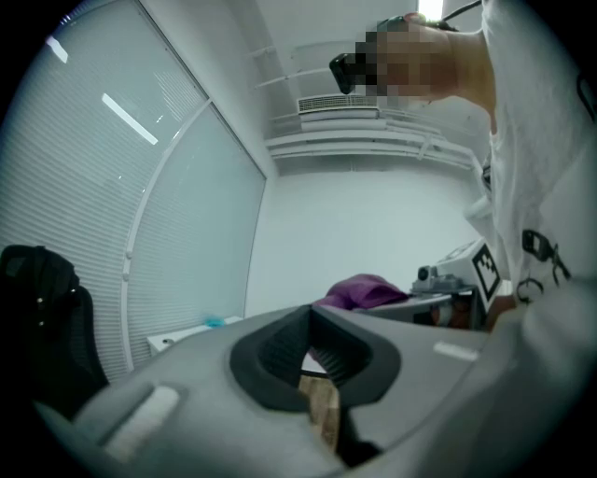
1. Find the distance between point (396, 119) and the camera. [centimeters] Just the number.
130.6
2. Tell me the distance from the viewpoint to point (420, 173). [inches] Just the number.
64.3
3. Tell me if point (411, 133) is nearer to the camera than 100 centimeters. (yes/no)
no
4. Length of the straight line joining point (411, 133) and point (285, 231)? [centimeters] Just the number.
202.6
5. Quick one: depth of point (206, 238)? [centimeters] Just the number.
95.7
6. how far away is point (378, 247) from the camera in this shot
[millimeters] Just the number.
1390
